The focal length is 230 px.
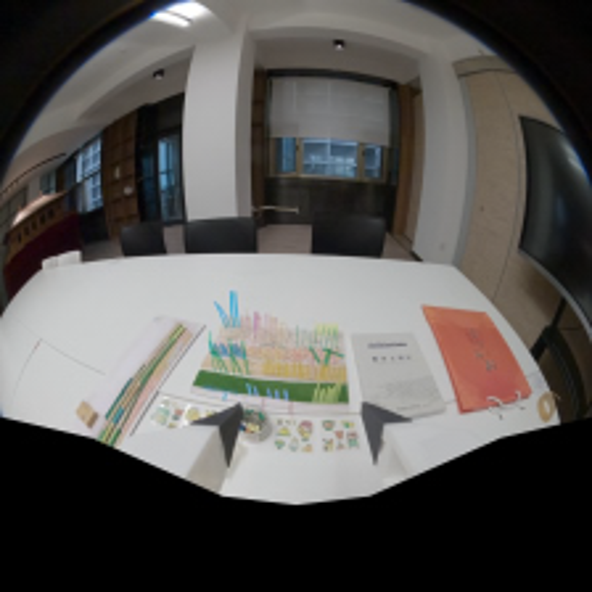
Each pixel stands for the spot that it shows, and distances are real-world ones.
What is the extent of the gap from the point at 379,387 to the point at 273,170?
436.1 centimetres

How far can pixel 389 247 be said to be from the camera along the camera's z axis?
3.496 m

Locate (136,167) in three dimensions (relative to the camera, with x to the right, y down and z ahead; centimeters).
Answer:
(-352.5, -286.6, 350.1)

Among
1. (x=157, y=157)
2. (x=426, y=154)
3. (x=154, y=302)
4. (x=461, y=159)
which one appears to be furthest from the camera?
(x=157, y=157)

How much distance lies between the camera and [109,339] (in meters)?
0.493

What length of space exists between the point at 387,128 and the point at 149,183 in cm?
513.7

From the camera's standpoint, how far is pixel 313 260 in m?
0.956

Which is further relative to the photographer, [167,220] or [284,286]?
[167,220]

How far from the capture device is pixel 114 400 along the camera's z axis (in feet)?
1.094

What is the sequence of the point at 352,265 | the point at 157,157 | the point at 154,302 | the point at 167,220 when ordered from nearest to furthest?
the point at 154,302 < the point at 352,265 < the point at 157,157 < the point at 167,220

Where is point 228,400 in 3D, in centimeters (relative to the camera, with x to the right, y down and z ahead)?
(-12.5, 19.1, 38.6)

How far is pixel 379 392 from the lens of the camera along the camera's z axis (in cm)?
39.6

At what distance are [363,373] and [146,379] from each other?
18.24 inches

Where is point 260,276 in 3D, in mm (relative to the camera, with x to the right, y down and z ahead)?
(-129, -78, 826)

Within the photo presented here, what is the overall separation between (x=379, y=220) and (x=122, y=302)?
143.0 centimetres

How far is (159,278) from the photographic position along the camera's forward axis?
80.7 centimetres

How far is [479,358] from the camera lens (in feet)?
1.434

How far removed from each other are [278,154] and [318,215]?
3223mm

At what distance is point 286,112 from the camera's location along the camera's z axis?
317.2 cm

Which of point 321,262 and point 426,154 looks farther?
point 426,154

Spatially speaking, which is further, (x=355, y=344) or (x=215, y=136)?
(x=215, y=136)

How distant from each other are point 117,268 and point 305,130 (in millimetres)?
3944

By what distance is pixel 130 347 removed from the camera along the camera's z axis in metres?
0.475
